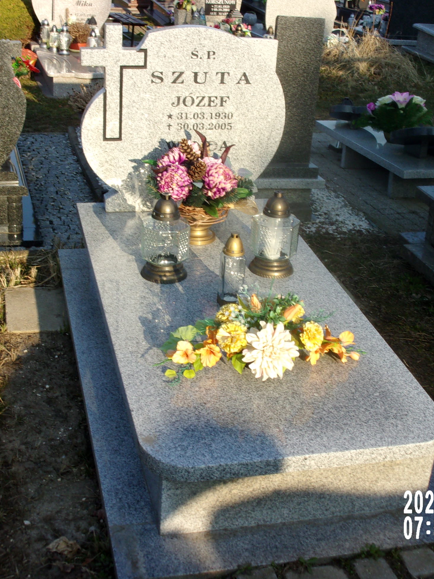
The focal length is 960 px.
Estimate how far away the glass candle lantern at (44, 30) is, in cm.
820.6
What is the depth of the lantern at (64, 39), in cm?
715.1
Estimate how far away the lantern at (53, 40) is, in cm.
724.0
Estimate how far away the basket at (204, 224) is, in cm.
344.6
